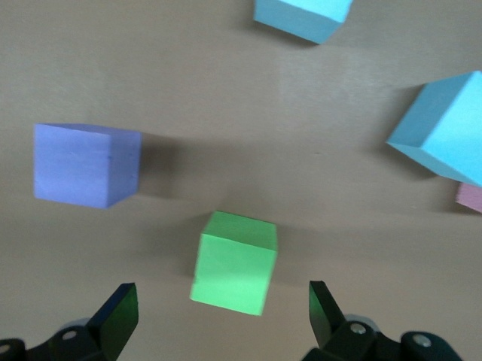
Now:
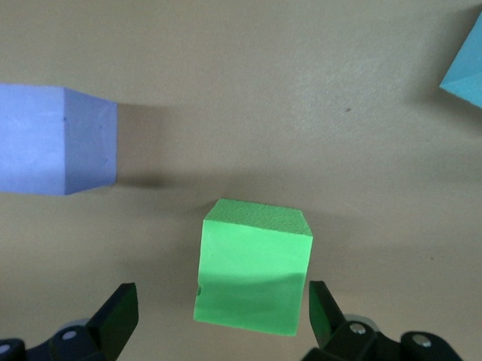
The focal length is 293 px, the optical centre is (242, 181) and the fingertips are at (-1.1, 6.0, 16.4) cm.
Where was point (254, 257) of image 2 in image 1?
[236, 261]
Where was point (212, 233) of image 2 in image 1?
[207, 243]
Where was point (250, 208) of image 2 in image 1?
[236, 223]
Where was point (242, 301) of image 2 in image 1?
[225, 289]
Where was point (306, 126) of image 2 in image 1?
[284, 162]
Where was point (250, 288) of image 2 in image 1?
[231, 281]
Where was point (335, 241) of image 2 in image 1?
[298, 248]
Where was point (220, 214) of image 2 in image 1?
[214, 228]
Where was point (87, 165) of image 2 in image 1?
[120, 183]
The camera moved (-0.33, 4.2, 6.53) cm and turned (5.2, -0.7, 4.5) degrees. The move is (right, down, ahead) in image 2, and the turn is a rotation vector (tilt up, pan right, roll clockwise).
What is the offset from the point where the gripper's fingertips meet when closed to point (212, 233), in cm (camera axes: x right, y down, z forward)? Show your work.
Match in image 1: (207, 243)
Lens distortion: small
With the camera's turn undone = (207, 243) rotated by (-5.2, 0.7, -4.5) degrees = (216, 274)
Shift in y = 274 - 233 = 41 px
Pixels from centre = 274 - 181 = 93 px
Depth = (focal length × move down - pixels from centre × move ahead) / shift = (293 × 4.2 - 93 × 6.53) / 41 = (1230.6 - 607.29) / 41 = 623.31 / 41 = 15.2 cm
Right of the camera = (x - centre x) × depth / focal length = (212 - 242) × 15.2 / 293 = -1.6 cm
Down from the camera = (y - centre y) × depth / focal length = (233 - 181) × 15.2 / 293 = 2.7 cm
From the fingertips = (right, down, depth) - fingertips = (-1.6, 2.7, 15.2) - (-1.1, 6.0, 16.4) = (-0.5, -3.3, -1.2) cm
Between the fingers? no
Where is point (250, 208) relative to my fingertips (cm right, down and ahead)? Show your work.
Match in image 1: (236, 223)
Lens distortion: small
With the camera's turn undone = (236, 223) rotated by (-5.2, 0.7, -4.5) degrees = (244, 251)
Shift in y = 251 - 208 = 43 px
Pixels from centre = 251 - 181 = 70 px
Depth = (focal length × move down - pixels from centre × move ahead) / shift = (293 × 4.2 - 70 × 6.53) / 43 = (1230.6 - 457.1) / 43 = 773.5 / 43 = 18.0 cm
Right of the camera = (x - centre x) × depth / focal length = (250 - 242) × 18.0 / 293 = 0.5 cm
Down from the camera = (y - centre y) × depth / focal length = (208 - 181) × 18.0 / 293 = 1.7 cm
From the fingertips = (right, down, depth) - fingertips = (0.5, 1.7, 18.0) - (-1.1, 6.0, 16.4) = (1.6, -4.3, 1.6) cm
Between the fingers? no
